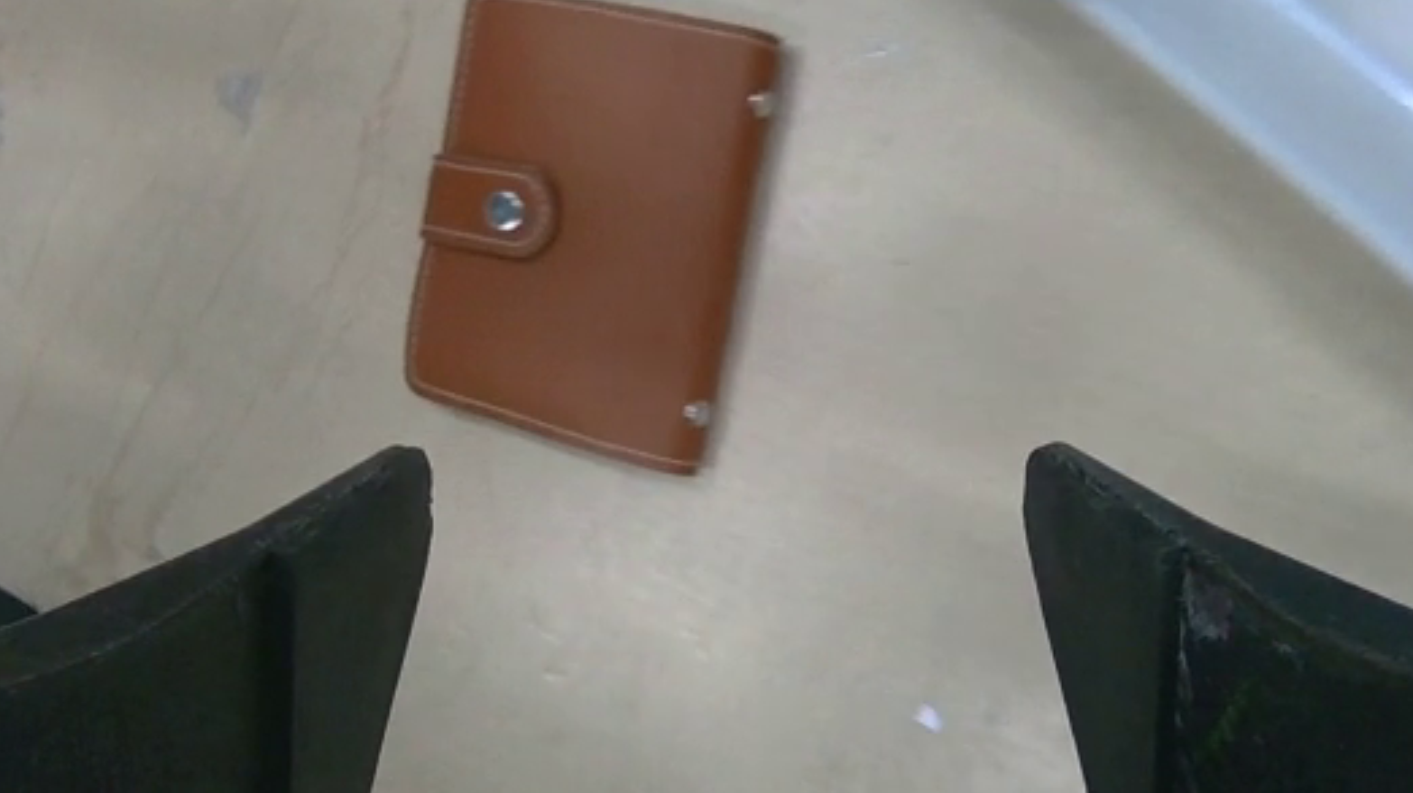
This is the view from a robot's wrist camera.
Q1. What's the range from the camera to the wallet @ (591,193), in cm? Format: JSON
A1. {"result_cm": 25.1}

Q2. Quick one: is the wallet @ (591,193) under 10 cm wide? Format: JSON
A2. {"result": true}

